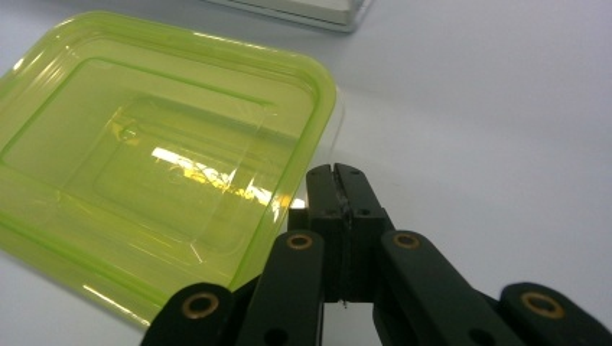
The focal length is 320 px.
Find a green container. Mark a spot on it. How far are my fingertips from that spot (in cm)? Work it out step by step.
Where the fingertips would meet: pixel (330, 191), depth ≈ 11.2 cm
Green container: pixel (165, 118), depth ≈ 19.3 cm
Forward = object depth - fingertip depth = 19.3 - 11.2 = 8.1 cm
Right of the fingertips ≈ -9.5 cm
Down from the fingertips ≈ -4.0 cm
Distance = √(forward² + right² + down²) = √(8.1² + (-9.5)² + (-4.0)²) = 13.1 cm
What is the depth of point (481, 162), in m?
0.156
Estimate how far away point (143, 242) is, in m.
0.162
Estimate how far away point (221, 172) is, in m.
0.174
